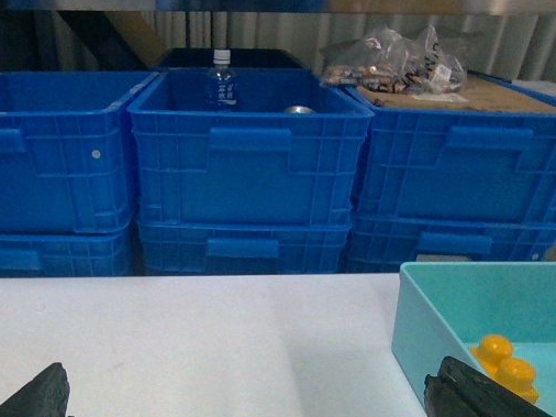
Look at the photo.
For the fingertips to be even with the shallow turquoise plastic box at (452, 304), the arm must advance 302 millimetres.
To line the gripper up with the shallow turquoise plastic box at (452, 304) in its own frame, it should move 241 millimetres to the right and 198 millimetres down.
